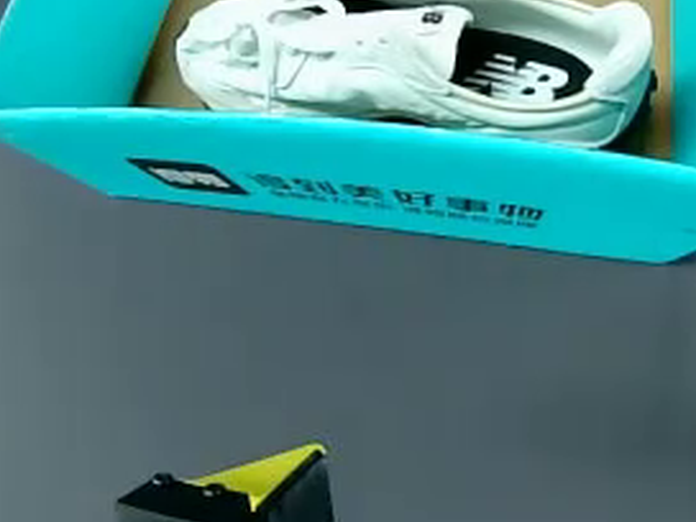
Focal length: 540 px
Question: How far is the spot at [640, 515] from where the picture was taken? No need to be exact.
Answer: ~11 inches

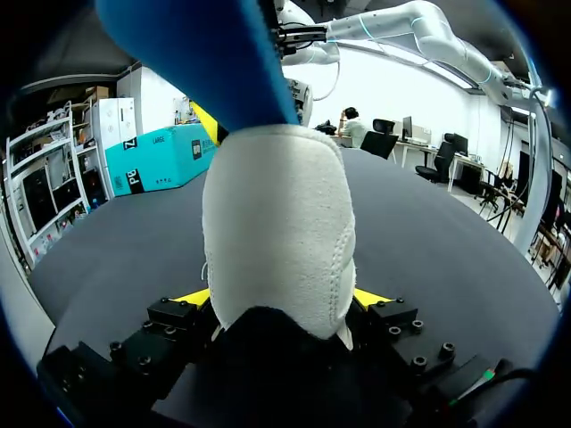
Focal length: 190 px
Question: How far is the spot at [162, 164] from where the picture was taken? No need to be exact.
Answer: ~15 inches

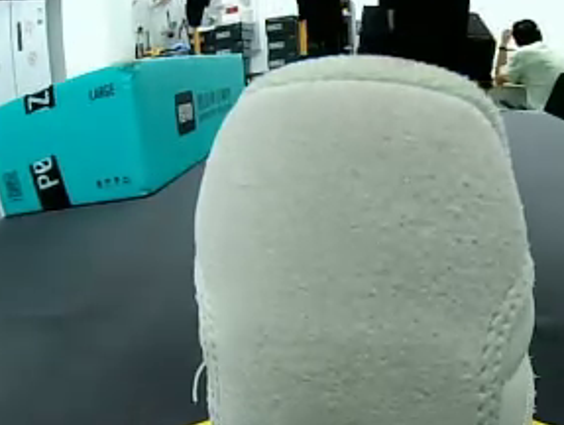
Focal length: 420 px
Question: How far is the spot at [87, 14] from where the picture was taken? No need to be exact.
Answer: ~122 inches

